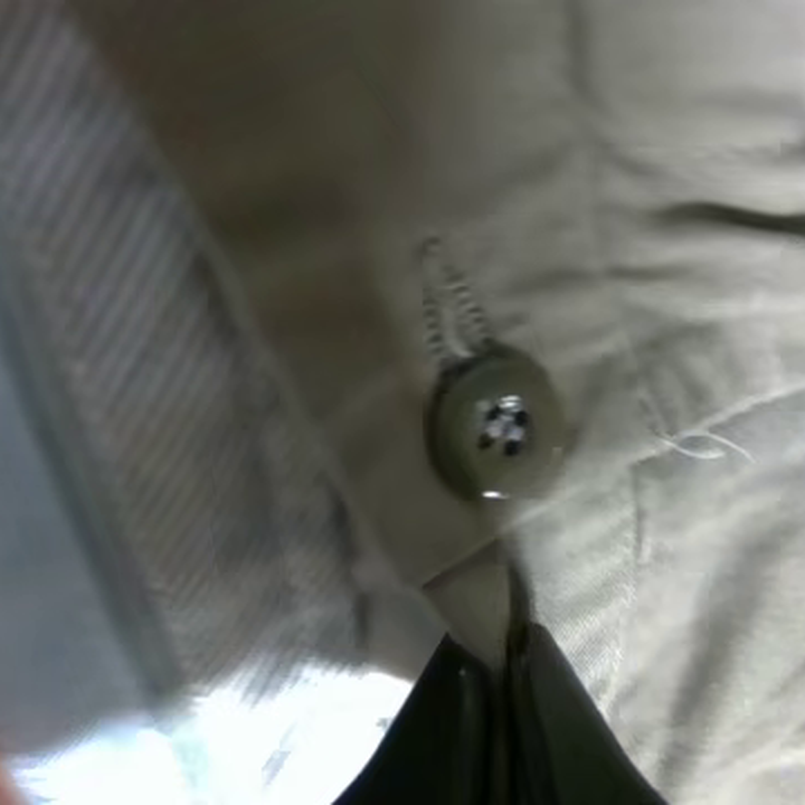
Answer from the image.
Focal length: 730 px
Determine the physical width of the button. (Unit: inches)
Maybe 0.8 inches.
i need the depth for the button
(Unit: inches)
About 4.1 inches from the camera.
